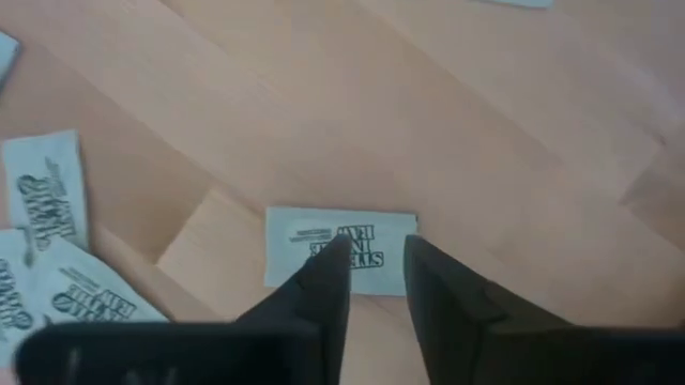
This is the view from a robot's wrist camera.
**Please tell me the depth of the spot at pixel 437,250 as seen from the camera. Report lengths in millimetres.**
Roughly 88 millimetres

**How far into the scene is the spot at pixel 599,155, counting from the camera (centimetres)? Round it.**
Roughly 15 centimetres

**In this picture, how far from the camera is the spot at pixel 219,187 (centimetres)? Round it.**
Roughly 15 centimetres

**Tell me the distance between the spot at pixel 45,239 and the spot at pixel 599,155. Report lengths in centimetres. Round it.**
Roughly 25 centimetres

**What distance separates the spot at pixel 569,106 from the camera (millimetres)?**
Roughly 146 millimetres

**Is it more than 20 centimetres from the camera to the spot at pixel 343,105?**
Nope

